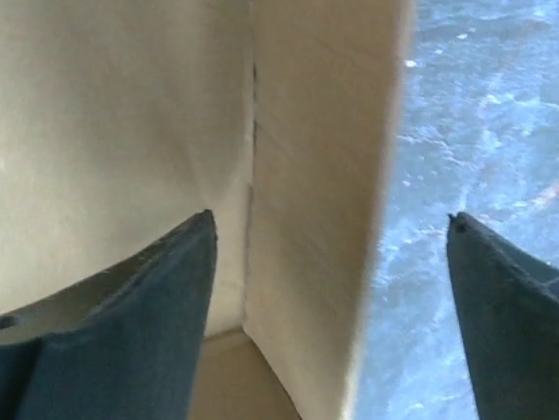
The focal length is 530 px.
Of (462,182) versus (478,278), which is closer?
(478,278)

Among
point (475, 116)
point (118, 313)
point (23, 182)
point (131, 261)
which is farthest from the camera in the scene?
point (475, 116)

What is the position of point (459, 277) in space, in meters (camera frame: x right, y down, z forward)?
(0.047, 0.018, 0.135)

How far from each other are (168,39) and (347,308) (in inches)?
3.19

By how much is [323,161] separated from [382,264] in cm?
10.3

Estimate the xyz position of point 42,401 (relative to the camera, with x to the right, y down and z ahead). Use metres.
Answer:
(-0.027, 0.022, 0.067)

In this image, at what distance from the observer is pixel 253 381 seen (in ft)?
0.596

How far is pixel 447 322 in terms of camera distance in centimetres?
26.8

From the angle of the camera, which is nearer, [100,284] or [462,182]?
[100,284]

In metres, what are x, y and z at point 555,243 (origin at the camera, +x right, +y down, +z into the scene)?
(0.152, 0.019, 0.277)

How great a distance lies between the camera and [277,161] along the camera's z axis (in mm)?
149

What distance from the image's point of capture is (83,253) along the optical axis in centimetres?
15.6

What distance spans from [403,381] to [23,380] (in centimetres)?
24.7

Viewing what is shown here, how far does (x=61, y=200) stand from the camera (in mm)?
144

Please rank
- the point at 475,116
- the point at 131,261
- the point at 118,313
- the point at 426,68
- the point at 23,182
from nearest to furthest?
the point at 118,313, the point at 131,261, the point at 23,182, the point at 426,68, the point at 475,116

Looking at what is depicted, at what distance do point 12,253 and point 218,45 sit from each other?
77 millimetres

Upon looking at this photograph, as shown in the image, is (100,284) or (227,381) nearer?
(100,284)

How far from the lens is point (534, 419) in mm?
86

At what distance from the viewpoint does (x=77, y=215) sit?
0.488ft

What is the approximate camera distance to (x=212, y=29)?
5.31 inches

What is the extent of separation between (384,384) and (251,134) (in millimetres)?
172

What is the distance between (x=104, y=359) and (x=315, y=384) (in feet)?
0.292

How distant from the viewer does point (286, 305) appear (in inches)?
6.48
